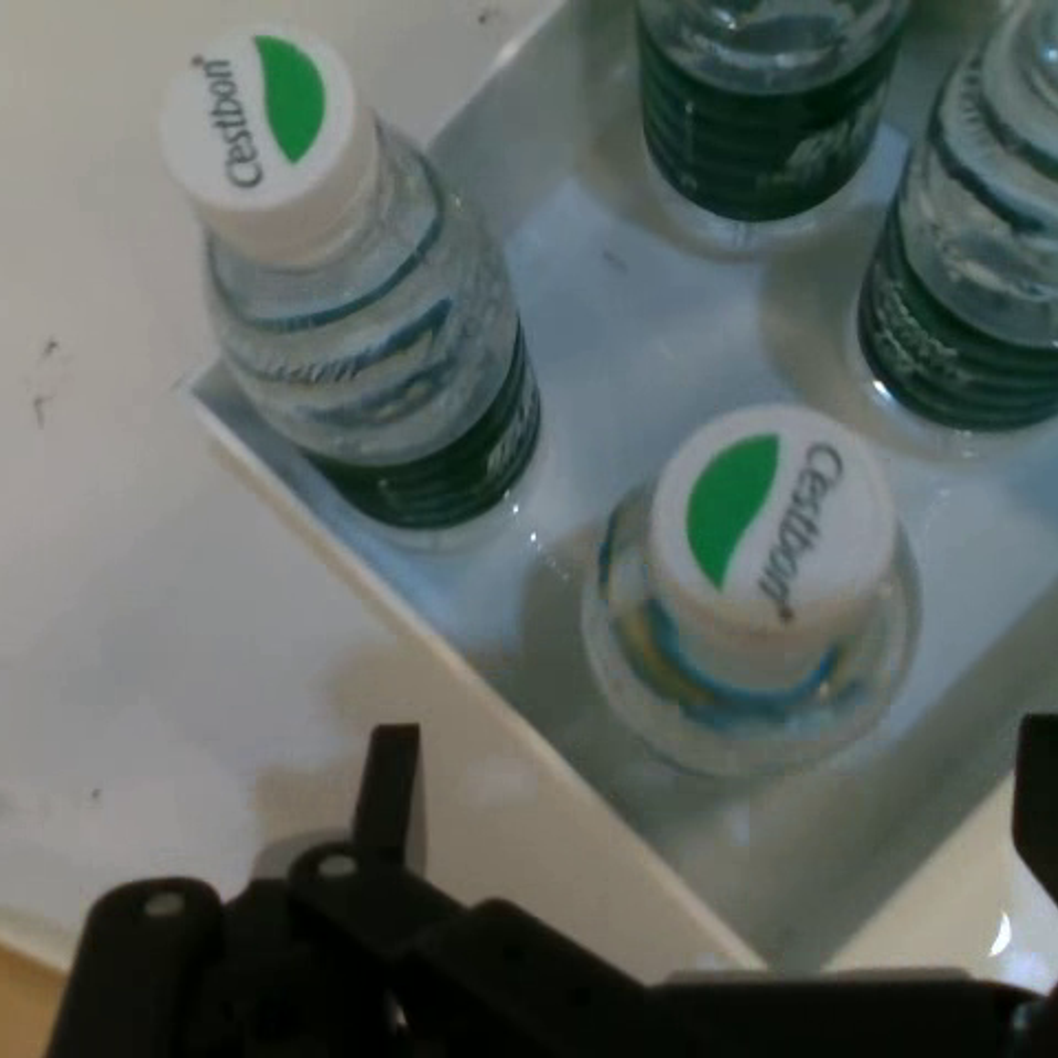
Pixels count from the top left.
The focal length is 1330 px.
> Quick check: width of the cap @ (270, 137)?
~0.030 m.
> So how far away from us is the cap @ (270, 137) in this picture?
~0.201 m.
